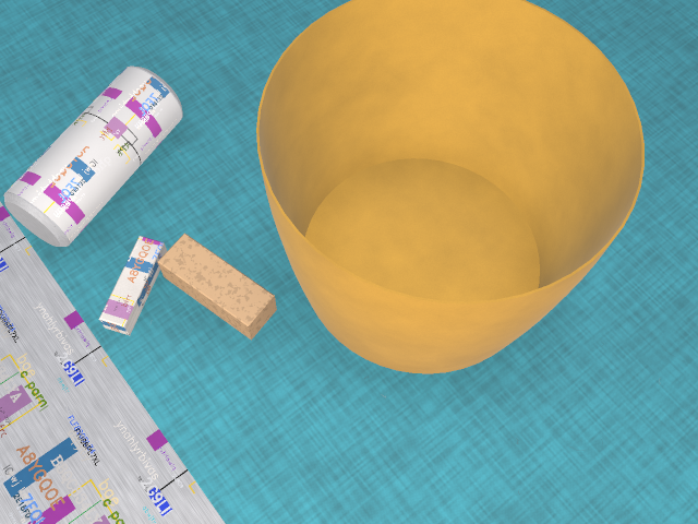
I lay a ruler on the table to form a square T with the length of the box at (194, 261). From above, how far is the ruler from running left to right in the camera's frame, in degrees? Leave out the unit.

56

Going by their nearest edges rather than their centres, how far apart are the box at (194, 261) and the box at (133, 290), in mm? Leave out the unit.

5

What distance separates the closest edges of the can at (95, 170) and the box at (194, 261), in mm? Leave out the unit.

60

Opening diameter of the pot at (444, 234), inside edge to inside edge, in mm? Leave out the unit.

202

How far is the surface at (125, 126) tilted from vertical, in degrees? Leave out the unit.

55

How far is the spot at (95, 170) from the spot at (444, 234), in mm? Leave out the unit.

244

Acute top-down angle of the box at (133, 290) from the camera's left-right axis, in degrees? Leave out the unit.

73

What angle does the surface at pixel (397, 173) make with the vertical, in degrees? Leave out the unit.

90

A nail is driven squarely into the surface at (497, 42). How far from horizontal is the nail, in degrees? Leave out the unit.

4

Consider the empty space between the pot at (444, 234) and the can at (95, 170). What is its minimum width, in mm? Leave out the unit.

112

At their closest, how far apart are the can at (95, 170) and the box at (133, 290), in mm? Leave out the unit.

35

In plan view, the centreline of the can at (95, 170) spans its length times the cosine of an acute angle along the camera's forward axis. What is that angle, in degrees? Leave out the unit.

30

